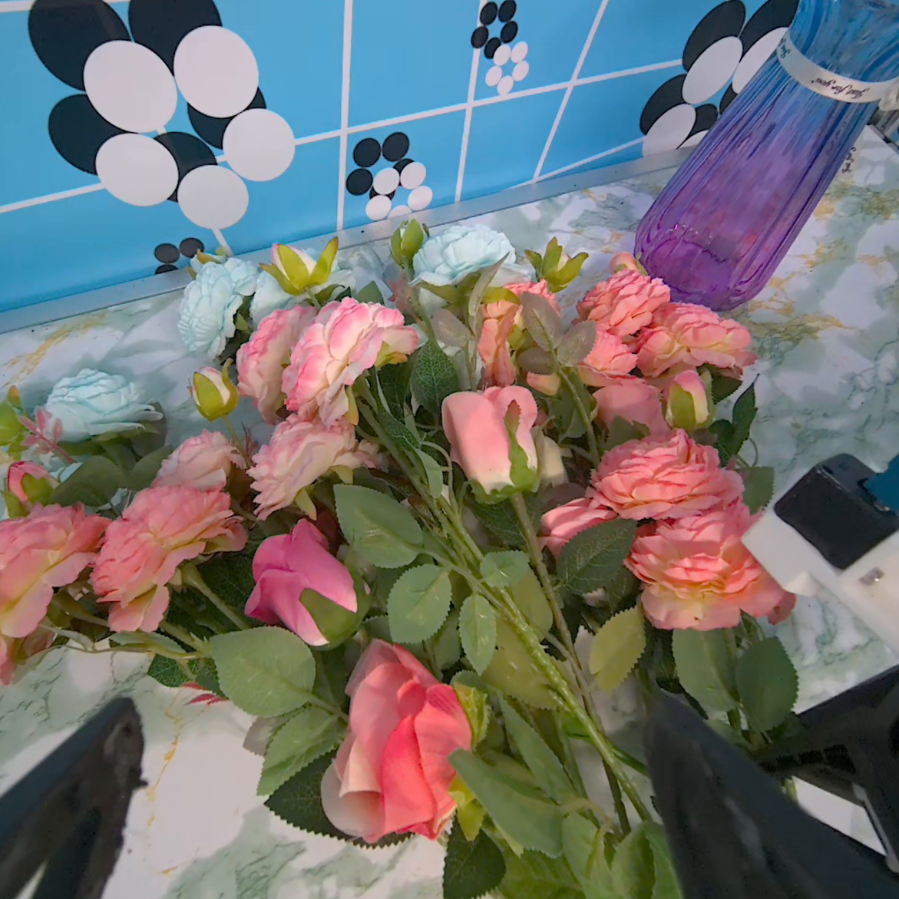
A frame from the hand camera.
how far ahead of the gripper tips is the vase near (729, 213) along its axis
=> About 13 in.
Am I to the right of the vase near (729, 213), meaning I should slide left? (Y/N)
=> N.
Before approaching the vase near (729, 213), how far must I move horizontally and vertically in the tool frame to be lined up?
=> Right 9 in; up 2 in.
